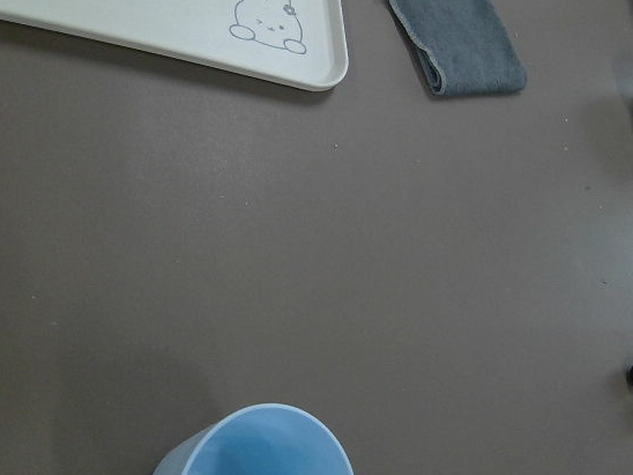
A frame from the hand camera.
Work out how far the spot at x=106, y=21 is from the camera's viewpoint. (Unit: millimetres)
332 millimetres
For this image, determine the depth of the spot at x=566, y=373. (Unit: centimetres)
41.3 centimetres
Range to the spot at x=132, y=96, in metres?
0.324 metres
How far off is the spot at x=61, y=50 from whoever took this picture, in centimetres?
31.3 centimetres
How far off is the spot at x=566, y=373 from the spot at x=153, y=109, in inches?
14.0 inches
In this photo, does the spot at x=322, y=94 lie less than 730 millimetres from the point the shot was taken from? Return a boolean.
true
